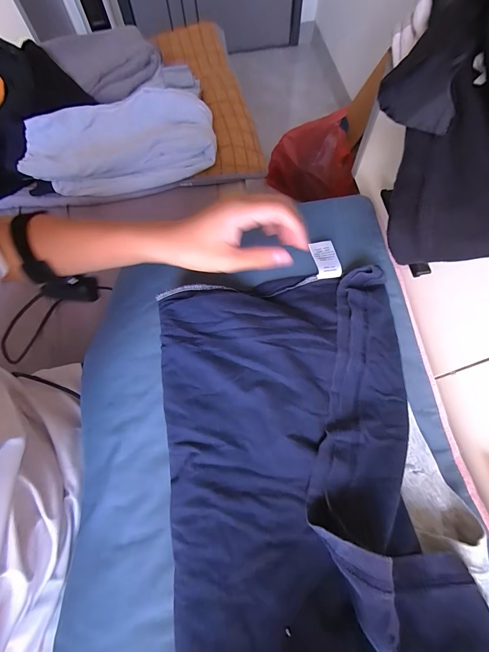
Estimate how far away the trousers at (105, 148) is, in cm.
66.8
